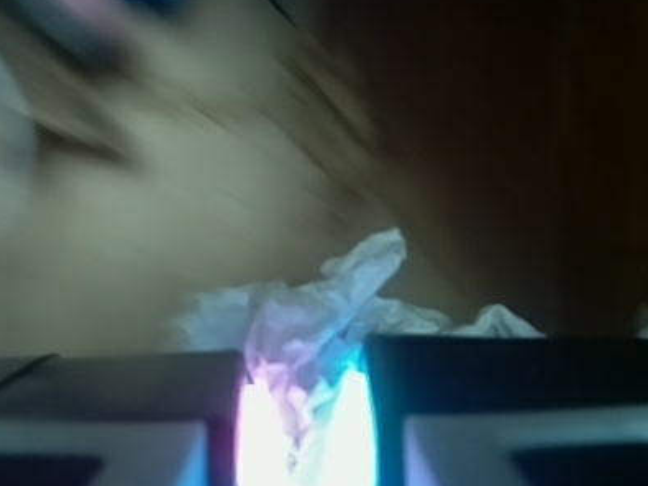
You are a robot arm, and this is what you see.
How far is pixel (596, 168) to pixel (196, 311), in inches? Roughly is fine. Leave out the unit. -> 4
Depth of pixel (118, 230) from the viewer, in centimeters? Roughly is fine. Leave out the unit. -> 10
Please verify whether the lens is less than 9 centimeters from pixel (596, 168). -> No.
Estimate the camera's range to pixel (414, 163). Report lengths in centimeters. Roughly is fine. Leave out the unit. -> 11
